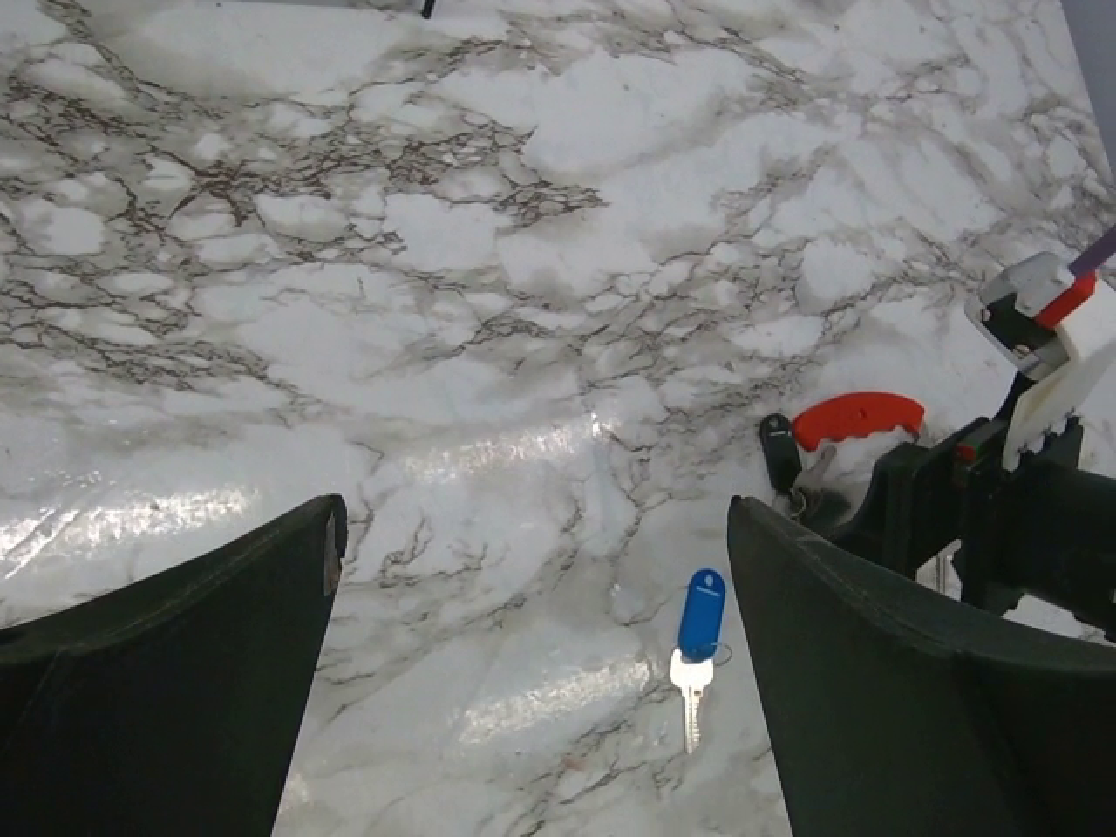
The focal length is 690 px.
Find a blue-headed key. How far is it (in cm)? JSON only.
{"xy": [700, 632], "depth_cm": 35.7}
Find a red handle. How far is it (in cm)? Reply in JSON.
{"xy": [858, 414], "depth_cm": 43.6}
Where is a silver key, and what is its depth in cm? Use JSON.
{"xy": [691, 679], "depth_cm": 35.4}
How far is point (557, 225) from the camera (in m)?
0.374
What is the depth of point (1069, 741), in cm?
5.1
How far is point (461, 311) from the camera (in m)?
0.342
